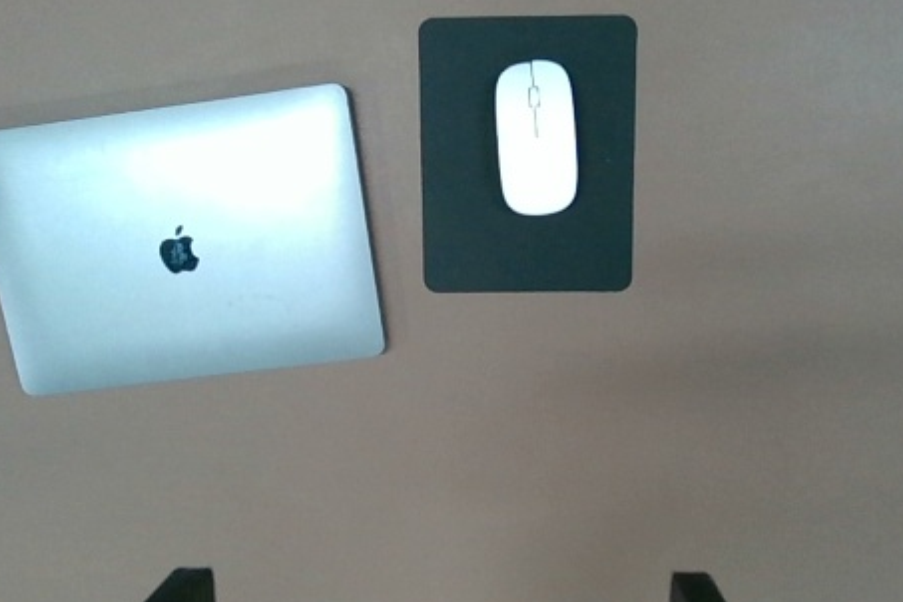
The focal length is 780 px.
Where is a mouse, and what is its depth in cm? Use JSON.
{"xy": [535, 90], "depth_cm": 56.8}
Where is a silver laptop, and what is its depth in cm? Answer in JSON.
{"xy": [190, 240], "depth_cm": 60.4}
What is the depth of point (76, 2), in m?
0.58
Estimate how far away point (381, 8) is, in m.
0.58
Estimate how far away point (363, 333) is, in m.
0.62
